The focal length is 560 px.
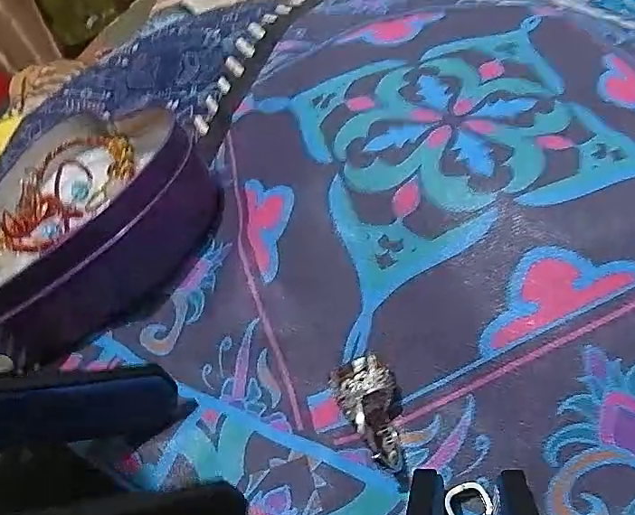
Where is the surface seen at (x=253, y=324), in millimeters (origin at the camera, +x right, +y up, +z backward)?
(-18, -19, -158)

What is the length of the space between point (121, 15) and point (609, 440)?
1268mm

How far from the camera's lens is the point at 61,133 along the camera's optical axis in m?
0.22

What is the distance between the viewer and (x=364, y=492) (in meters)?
0.12

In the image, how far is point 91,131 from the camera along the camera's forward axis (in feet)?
0.70

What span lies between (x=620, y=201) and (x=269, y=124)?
12.1 centimetres

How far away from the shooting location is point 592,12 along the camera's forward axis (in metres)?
0.24

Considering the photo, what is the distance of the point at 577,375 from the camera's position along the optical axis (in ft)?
0.38

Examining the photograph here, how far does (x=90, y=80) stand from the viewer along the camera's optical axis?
0.30m

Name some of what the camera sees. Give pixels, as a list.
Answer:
- small silver ring (469,505)

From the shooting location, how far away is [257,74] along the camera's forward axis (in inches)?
8.64

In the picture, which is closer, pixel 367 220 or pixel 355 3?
pixel 367 220

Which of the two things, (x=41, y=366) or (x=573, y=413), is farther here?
(x=41, y=366)

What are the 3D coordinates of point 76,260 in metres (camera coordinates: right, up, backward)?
(-0.074, 0.002, -0.159)

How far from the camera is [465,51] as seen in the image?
0.18m

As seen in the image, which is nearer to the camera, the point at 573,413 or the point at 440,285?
the point at 573,413

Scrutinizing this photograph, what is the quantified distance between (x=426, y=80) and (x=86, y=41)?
5.798 ft

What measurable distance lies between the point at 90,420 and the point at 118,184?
0.295 feet
